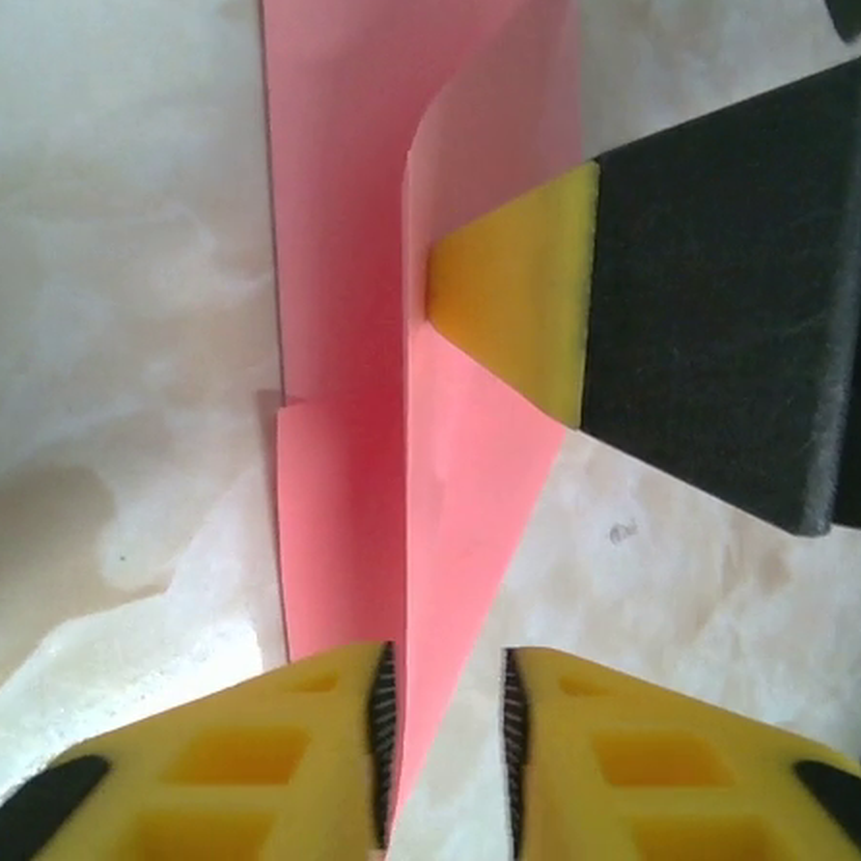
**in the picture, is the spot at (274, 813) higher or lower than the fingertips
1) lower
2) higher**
1)

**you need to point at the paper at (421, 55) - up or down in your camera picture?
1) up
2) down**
1)

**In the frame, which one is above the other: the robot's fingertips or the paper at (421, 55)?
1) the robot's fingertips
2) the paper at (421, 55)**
2)

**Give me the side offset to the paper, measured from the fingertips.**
0.7 cm to the left.

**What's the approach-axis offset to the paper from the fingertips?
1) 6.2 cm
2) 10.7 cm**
2)

